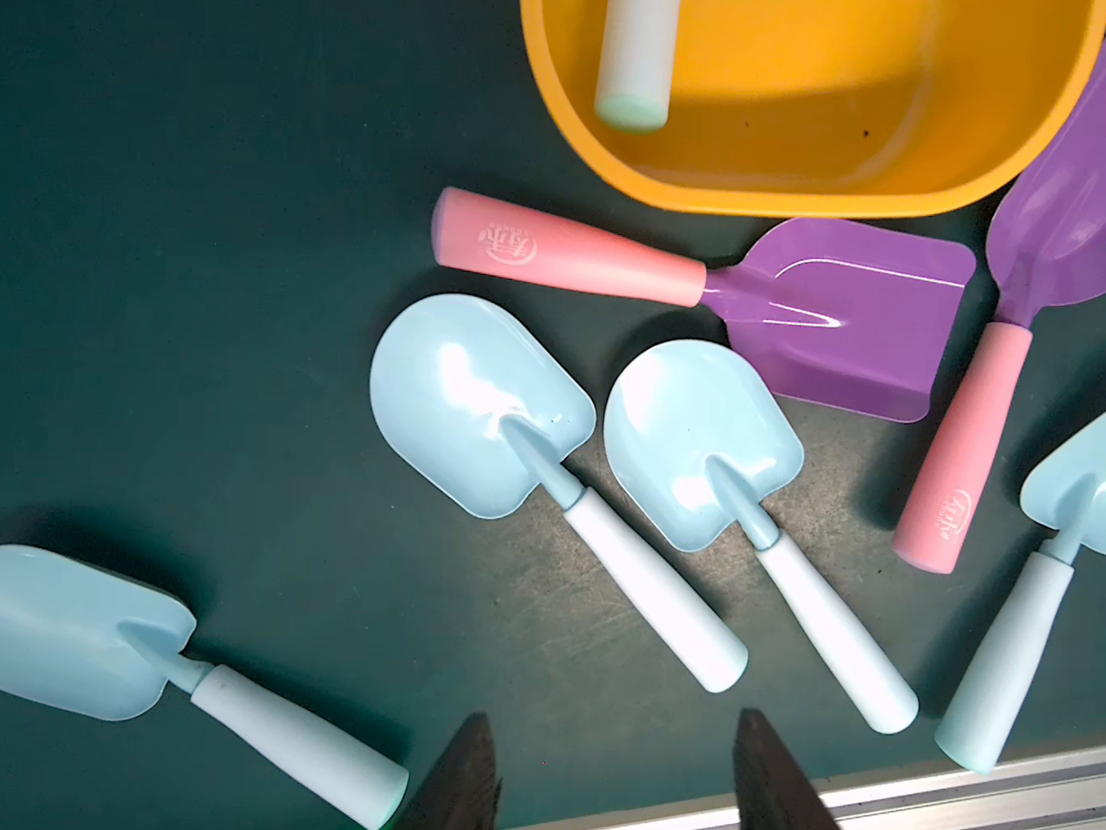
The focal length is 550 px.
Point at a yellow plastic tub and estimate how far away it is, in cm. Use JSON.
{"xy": [894, 13], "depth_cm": 20.8}
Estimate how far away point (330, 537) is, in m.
0.250
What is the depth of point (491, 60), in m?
0.206
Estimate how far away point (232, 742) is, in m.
0.273
